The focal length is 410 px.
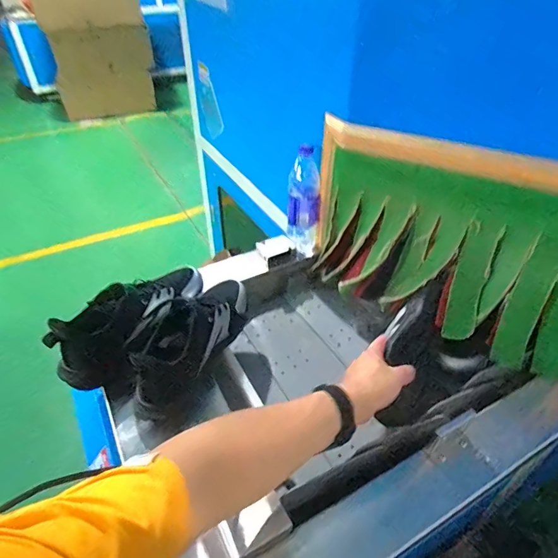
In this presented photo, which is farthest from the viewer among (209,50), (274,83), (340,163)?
(274,83)

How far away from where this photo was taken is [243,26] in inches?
46.91

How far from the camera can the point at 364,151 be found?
2.387 ft

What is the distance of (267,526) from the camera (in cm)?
47.5

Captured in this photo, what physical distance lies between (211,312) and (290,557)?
1.095ft

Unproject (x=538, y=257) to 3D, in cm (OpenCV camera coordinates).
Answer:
(41.0, -3.4, 64.4)

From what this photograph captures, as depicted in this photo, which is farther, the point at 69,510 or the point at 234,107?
the point at 234,107

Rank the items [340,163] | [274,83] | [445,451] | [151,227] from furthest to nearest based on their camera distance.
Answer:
1. [151,227]
2. [274,83]
3. [340,163]
4. [445,451]

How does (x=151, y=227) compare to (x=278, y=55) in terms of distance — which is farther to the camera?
(x=151, y=227)

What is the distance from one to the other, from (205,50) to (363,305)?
1.024m

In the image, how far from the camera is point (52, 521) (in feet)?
0.872

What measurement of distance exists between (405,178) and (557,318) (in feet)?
1.105

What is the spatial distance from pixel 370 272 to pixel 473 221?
194mm

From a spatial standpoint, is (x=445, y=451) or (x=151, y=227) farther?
(x=151, y=227)

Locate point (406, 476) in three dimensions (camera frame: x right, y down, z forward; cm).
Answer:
(16.8, 26.1, 53.7)

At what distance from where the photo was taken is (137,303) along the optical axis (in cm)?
65.2

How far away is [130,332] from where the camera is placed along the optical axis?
2.074 ft

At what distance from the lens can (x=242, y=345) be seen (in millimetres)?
789

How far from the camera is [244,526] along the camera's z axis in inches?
18.72

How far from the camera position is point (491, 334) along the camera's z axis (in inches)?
26.05

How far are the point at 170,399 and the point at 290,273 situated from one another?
38.7 centimetres

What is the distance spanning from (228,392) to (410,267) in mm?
406

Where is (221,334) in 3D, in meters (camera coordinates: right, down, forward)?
(-0.091, 0.088, 0.642)
